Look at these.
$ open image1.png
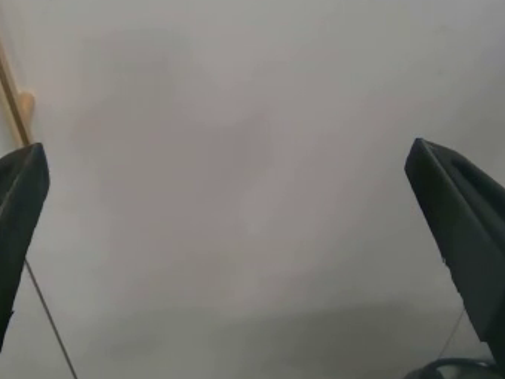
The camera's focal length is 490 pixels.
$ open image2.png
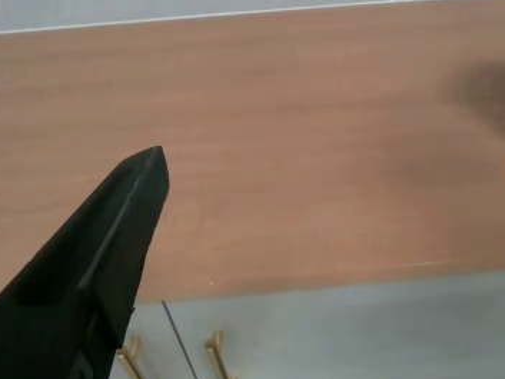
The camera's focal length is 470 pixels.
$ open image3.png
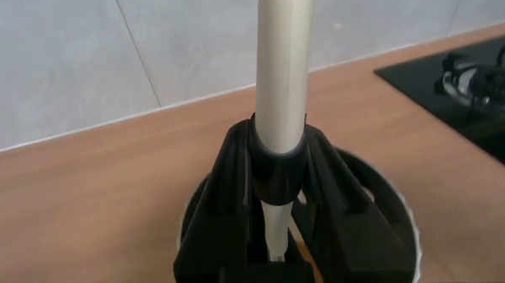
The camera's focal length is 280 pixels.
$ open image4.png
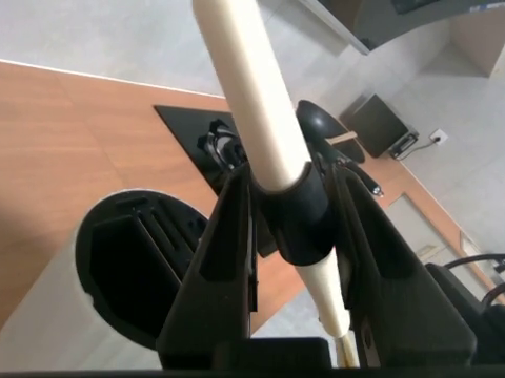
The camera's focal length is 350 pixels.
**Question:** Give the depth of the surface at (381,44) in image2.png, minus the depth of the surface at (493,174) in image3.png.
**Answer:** 253 millimeters

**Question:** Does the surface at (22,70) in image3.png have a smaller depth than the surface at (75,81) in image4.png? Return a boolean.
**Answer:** true

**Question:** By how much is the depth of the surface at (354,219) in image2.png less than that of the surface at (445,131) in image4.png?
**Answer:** 1473 millimeters

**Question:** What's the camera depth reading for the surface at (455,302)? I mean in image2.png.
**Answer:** 415 millimeters

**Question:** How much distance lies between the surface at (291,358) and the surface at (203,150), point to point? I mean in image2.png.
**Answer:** 240 millimeters

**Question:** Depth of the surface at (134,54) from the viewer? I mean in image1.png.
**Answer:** 238 millimeters

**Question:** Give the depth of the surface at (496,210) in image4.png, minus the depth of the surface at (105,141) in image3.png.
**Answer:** 1251 millimeters

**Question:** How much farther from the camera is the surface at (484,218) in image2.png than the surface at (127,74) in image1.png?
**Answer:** 152 millimeters

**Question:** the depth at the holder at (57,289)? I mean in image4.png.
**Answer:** 231 millimeters

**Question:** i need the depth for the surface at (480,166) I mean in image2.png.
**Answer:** 449 millimeters

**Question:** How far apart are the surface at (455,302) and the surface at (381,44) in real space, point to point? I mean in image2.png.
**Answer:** 419 millimeters

